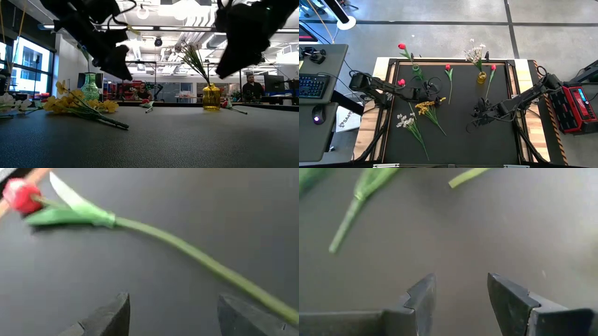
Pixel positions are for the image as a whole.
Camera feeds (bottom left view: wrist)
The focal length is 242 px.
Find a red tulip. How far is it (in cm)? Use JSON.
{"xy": [21, 195], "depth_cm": 25.9}
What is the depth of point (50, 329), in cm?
20.5
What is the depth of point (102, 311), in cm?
8.3
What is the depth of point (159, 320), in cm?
19.4
